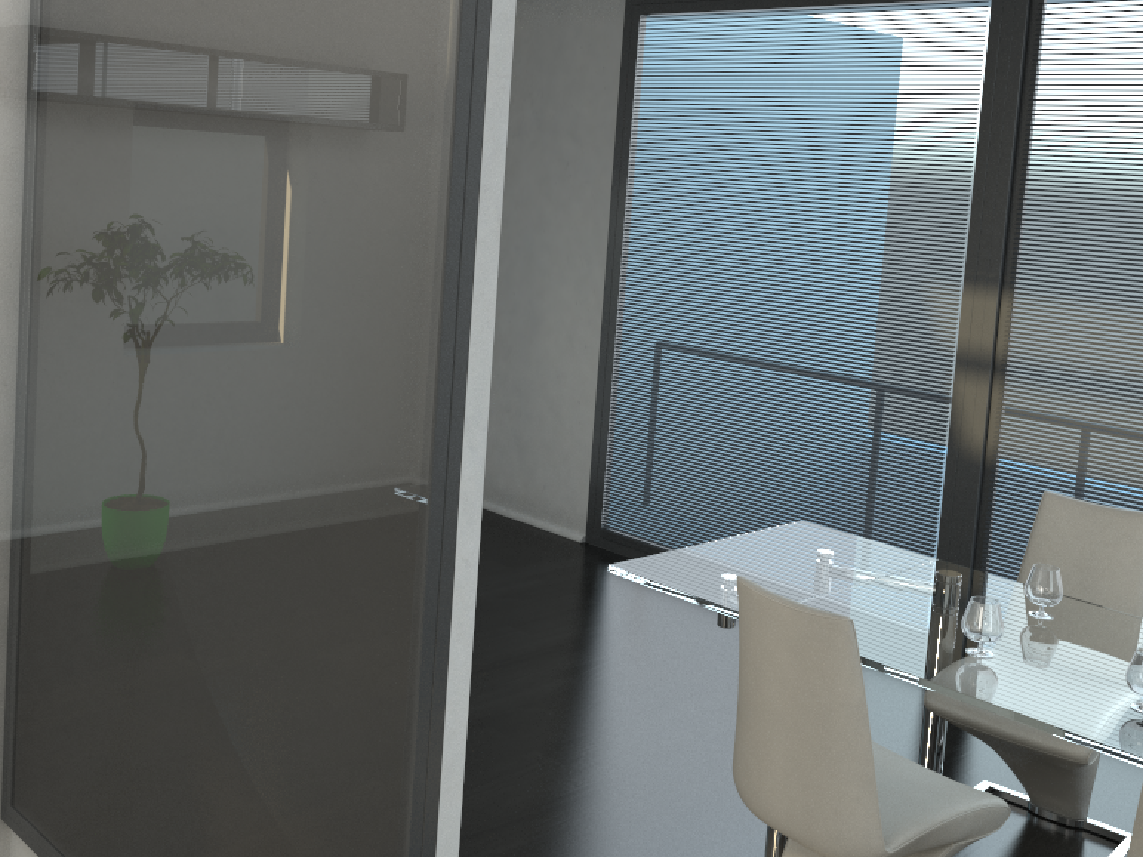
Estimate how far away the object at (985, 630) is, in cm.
318.2
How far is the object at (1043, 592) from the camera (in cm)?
351.3
